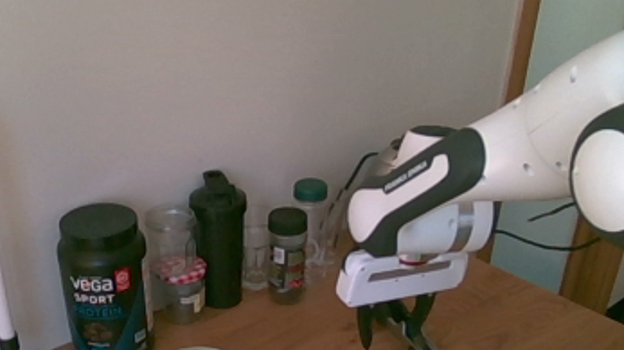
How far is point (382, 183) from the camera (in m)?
0.80
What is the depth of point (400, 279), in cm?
100.4
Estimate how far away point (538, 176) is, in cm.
63.1
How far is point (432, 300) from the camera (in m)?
1.06
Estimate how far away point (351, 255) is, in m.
0.97
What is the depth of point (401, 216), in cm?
76.9
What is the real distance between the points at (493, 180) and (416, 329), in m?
0.46
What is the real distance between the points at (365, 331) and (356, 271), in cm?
12.1
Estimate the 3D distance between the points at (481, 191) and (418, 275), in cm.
34.7
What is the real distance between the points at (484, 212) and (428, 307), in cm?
26.6
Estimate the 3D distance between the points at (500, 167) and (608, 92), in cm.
13.2
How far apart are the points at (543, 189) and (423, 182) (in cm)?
12.2
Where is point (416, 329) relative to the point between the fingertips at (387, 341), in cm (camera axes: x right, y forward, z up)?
4.3, -0.6, 2.0
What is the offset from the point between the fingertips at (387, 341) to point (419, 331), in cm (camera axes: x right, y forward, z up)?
4.8, -0.6, 1.7
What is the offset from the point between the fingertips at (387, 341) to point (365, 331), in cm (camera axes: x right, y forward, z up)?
-4.3, -4.7, 2.1
